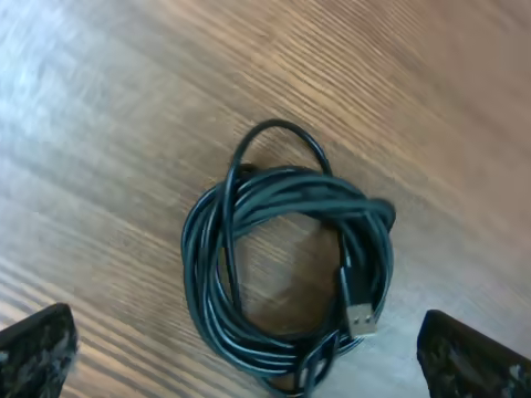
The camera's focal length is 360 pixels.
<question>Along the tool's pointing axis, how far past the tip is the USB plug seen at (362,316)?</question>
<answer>About 1.7 inches, forward only.</answer>
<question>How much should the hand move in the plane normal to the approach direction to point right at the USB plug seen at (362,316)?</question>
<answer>Shift 1.9 inches right and 1.5 inches down.</answer>
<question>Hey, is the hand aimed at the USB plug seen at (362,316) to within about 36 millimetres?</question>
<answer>No</answer>
